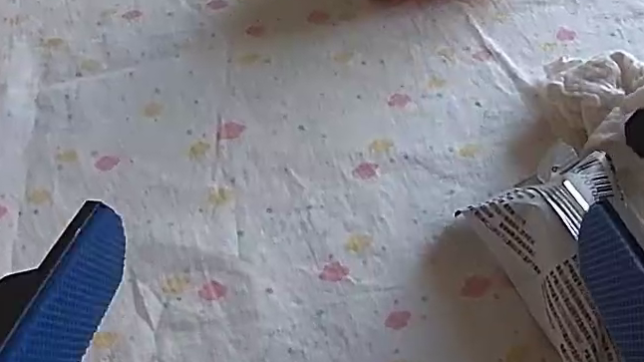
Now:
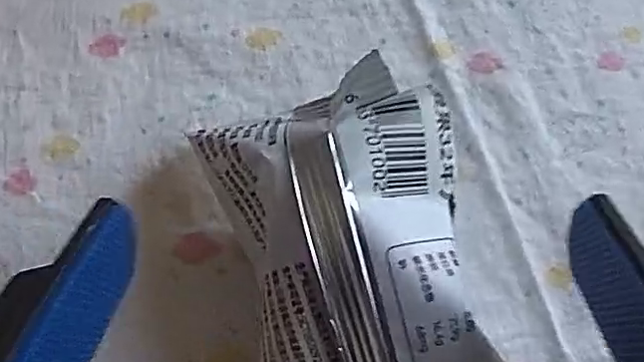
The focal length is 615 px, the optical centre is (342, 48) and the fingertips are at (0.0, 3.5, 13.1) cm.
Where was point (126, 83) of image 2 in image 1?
[390, 193]
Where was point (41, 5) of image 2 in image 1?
[301, 149]
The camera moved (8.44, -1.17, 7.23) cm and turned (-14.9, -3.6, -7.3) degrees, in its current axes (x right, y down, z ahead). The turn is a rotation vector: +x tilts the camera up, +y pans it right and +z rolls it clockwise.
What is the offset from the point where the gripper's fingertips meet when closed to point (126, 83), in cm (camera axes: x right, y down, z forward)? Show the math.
Match in image 1: (390, 193)
Lens distortion: small
Without the rotation = (390, 193) rotated by (14.9, 3.6, 7.3) degrees = (419, 38)
Shift in x = 419 - 126 = 293 px
Pixels from centre = 419 - 342 = 77 px
Depth = (focal length * move right - pixels from centre * move ahead) / shift = (615 * 8.44 - 77 * 7.23) / 293 = (5190.6 - 556.71) / 293 = 4633.89 / 293 = 15.8 cm
Right of the camera ~ -5.8 cm
Down from the camera ~ 0.9 cm
From the fingertips = (right, down, depth) - fingertips = (-5.8, 0.9, 15.8) - (0.0, 3.5, 13.1) = (-5.8, -2.6, 2.7) cm
Between the fingers? no
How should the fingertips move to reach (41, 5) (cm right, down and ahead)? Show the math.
Match in image 1: (301, 149)
Lens distortion: too large to triangulate
Estimated depth ~ 16.1 cm
Right of the camera ~ -8.7 cm
Down from the camera ~ -1.2 cm
From the fingertips = (right, down, depth) - fingertips = (-8.7, -1.2, 16.1) - (0.0, 3.5, 13.1) = (-8.7, -4.7, 3.0) cm
Between the fingers? no
